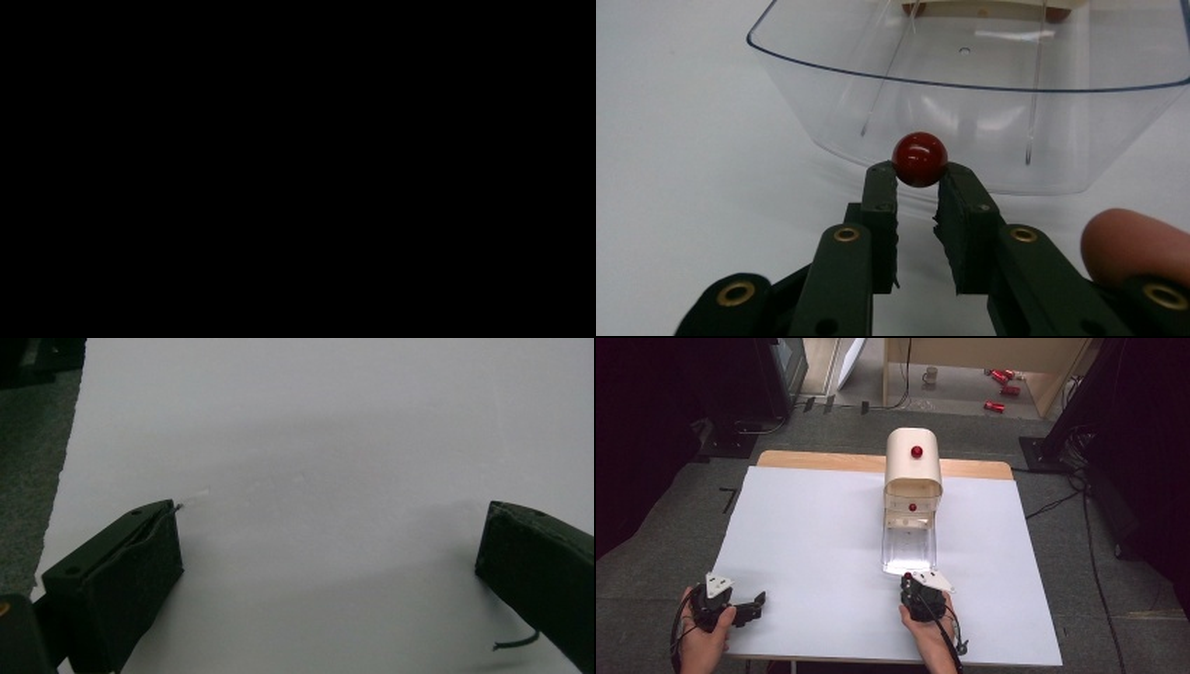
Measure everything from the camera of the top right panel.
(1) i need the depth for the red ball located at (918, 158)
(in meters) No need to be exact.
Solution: Roughly 0.09 m from the viewpoint.
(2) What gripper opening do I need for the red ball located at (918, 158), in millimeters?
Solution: About 17 mm, judging by the image.
